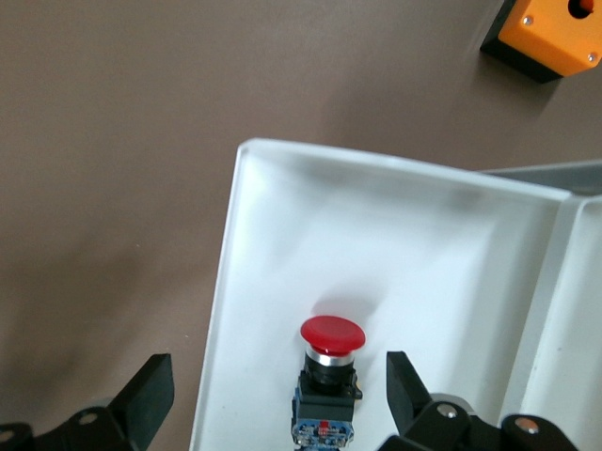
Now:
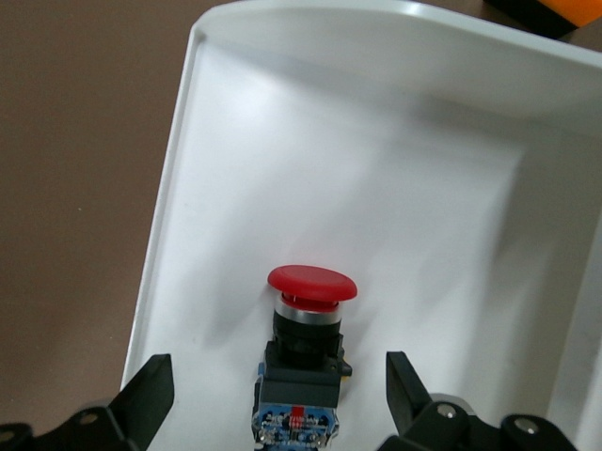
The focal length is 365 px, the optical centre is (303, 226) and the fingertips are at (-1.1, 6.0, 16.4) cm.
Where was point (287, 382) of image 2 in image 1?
[316, 404]
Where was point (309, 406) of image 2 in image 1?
[332, 420]
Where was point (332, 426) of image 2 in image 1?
[349, 433]
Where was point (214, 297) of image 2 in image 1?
[260, 338]
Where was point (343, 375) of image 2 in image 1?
[356, 399]
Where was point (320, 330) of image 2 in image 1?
[339, 369]
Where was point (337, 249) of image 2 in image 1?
[350, 302]
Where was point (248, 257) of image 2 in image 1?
[285, 310]
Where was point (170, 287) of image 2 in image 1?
[229, 333]
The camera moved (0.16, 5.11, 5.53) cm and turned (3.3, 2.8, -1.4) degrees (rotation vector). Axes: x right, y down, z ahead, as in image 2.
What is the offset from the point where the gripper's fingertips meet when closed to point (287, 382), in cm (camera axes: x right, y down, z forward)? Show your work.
In image 1: (316, 404)
Lens distortion: small
Corrected for the turn = (316, 404) rotated by (-3.3, -2.8, 1.4) degrees = (294, 431)
Parallax in y = 431 - 382 = 49 px
Pixels from centre = 431 - 226 = 205 px
Depth = (focal length × move down - pixels from centre × move ahead) / parallax = (365 × 5.11 - 205 × 5.53) / 49 = (1865.15 - 1133.65) / 49 = 731.5 / 49 = 14.9 cm
Right of the camera = (x - centre x) × depth / focal length = (287 - 303) × 14.9 / 365 = -0.7 cm
Down from the camera = (y - centre y) × depth / focal length = (382 - 226) × 14.9 / 365 = 6.4 cm
From the fingertips = (right, down, depth) - fingertips = (-0.7, 6.4, 14.9) - (-1.1, 6.0, 16.4) = (0.4, 0.4, -1.5) cm
Would closing now pinch that exact spot? yes
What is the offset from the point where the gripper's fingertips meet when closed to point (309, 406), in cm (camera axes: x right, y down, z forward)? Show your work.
In image 1: (332, 420)
Lens distortion: small
Corrected for the turn = (332, 420) rotated by (-3.3, -2.8, 1.4) degrees = (310, 448)
Parallax in y = 448 - 406 = 42 px
Pixels from centre = 448 - 226 = 222 px
Depth = (focal length × move down - pixels from centre × move ahead) / parallax = (365 × 5.11 - 222 × 5.53) / 42 = (1865.15 - 1227.66) / 42 = 637.49 / 42 = 15.2 cm
Right of the camera = (x - centre x) × depth / focal length = (309 - 303) × 15.2 / 365 = 0.2 cm
Down from the camera = (y - centre y) × depth / focal length = (406 - 226) × 15.2 / 365 = 7.5 cm
From the fingertips = (right, down, depth) - fingertips = (0.2, 7.5, 15.2) - (-1.1, 6.0, 16.4) = (1.3, 1.5, -1.2) cm
Would closing now pinch that exact spot? maybe
